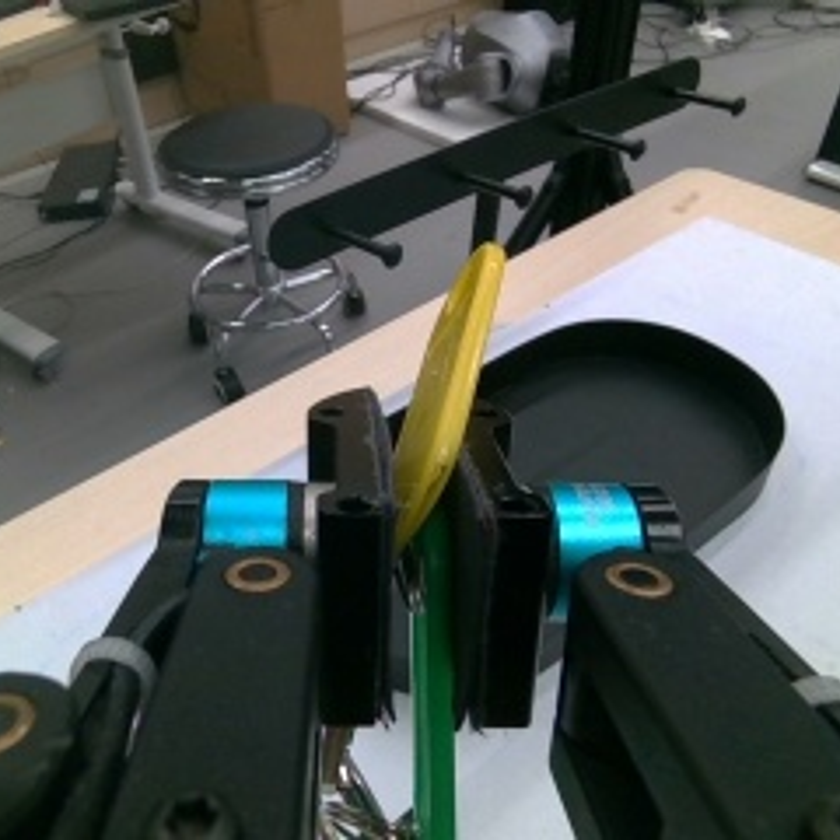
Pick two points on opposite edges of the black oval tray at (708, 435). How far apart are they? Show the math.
True size ≈ 16.0 cm
Edge pixels: (495, 363), (765, 470)
Size in pixels = √((765 − 495)² + (470 − 363)²) = 290 px
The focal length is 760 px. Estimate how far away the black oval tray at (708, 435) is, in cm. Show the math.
Distance from the camera = focal length × true size ÷ size in pixels = 760 × 16.0 ÷ 290 = 41.9 cm
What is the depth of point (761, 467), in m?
0.416
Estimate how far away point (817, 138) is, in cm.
216.2
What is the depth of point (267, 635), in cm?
6.2
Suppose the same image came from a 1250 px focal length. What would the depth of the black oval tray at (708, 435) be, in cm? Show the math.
Distance from the camera = focal length × true size ÷ size in pixels = 1250 × 16.0 ÷ 290 = 69.0 cm
